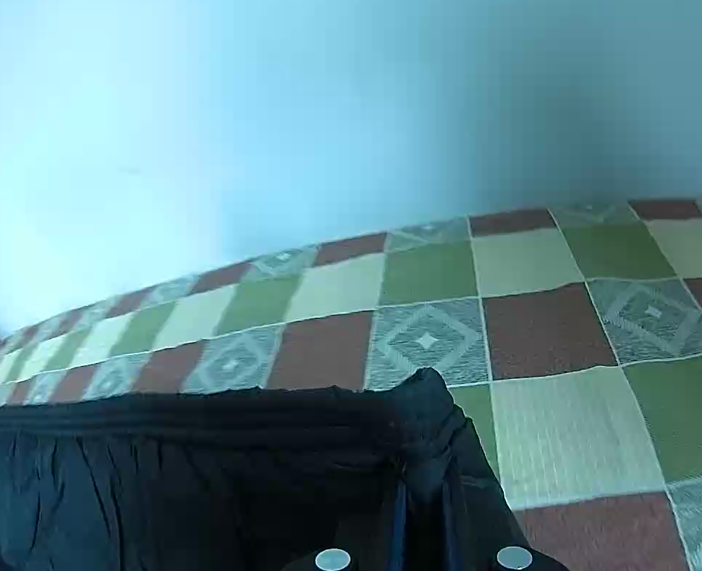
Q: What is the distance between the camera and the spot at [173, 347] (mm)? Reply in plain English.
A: Maybe 482mm.
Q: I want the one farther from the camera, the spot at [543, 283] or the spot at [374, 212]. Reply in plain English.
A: The spot at [374, 212], it's more distant.
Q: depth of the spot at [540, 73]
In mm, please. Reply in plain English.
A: 448mm.
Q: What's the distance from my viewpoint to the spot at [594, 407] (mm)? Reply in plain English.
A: Close to 248mm.
